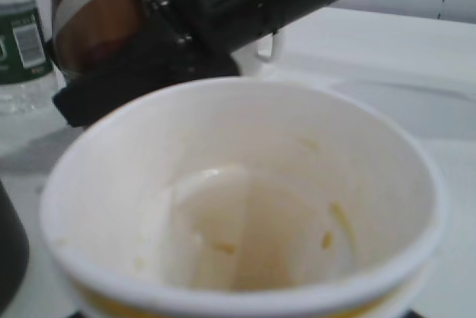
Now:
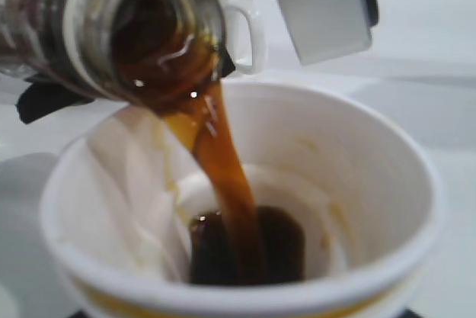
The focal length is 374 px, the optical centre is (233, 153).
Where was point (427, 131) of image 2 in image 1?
[409, 122]
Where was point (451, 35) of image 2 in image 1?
[449, 55]
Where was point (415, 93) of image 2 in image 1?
[406, 95]
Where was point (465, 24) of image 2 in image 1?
[464, 48]
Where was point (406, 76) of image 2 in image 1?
[401, 82]
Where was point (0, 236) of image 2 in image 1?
[63, 154]
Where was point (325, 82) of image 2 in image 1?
[332, 80]
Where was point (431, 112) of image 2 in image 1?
[416, 110]
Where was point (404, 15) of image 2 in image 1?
[412, 36]
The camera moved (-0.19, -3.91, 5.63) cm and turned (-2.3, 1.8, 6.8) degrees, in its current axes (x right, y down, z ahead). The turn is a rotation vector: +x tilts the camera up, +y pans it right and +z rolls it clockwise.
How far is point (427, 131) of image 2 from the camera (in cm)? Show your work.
Same point in image 1: (409, 122)
Lens distortion: small
Without the rotation = (409, 122) rotated by (2.3, -1.8, -6.8) degrees = (390, 88)
Shift in y = 88 - 131 = -43 px
Pixels from centre = 88 - 153 = -65 px
Depth = (focal length * move down - pixels from centre * move ahead) / shift = (374 * (-3.91) - (-65) * 5.63) / (-43) = (-1462.34 - (-365.95)) / (-43) = -1096.39 / (-43) = 25.5 cm
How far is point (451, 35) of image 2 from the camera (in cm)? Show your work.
Same point in image 1: (449, 55)
Lens distortion: small
Without the rotation = (449, 55) rotated by (2.3, -1.8, -6.8) degrees = (422, 16)
Shift in x = 422 - 451 = -29 px
Pixels from centre = 422 - 233 = 189 px
Depth = (focal length * move right - pixels from centre * move ahead) / shift = (374 * (-0.19) - 189 * 5.63) / (-29) = (-71.06 - 1064.07) / (-29) = -1135.13 / (-29) = 39.1 cm
